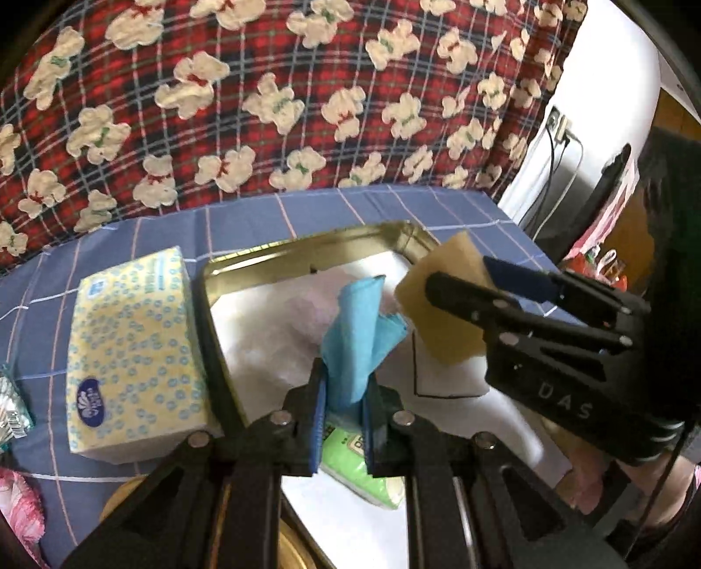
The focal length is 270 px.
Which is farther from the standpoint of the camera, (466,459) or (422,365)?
(422,365)

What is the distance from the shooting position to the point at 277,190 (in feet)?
1.102

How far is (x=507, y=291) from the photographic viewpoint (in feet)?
0.486

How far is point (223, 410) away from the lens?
141mm

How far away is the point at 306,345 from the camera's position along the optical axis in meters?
0.188

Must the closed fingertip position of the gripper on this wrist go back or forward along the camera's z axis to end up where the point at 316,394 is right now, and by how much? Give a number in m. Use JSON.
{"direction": "back", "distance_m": 0.040}

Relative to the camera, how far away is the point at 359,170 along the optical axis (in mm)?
365

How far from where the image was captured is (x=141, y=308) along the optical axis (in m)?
0.125

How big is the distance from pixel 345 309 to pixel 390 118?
343mm

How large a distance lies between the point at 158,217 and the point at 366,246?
24.8 centimetres

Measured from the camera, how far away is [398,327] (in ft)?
0.355

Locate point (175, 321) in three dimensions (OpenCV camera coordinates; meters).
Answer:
(-0.093, 0.013, 0.127)

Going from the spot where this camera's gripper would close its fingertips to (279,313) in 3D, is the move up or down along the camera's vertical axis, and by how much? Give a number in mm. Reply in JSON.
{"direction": "up", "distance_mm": 24}

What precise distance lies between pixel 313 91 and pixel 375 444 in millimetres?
332

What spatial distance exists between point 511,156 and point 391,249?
16.18 inches

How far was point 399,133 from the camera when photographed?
332 mm

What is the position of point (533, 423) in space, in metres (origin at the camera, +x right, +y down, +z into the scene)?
(0.166, 0.108, 0.171)

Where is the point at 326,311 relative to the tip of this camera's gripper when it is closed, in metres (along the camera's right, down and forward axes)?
(-0.013, -0.025, 0.081)

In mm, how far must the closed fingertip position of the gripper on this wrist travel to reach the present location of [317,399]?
44

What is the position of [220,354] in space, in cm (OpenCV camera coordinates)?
(-6.3, 2.8, 12.5)

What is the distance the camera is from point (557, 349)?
0.063 meters

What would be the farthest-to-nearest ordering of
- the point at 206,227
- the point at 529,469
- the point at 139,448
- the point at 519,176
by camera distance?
the point at 519,176 > the point at 206,227 > the point at 139,448 > the point at 529,469

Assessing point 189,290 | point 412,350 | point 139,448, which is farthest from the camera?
point 412,350

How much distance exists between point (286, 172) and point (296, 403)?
314mm

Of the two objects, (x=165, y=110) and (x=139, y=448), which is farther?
(x=165, y=110)

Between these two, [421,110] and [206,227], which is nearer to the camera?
[206,227]

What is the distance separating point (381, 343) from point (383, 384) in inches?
3.19
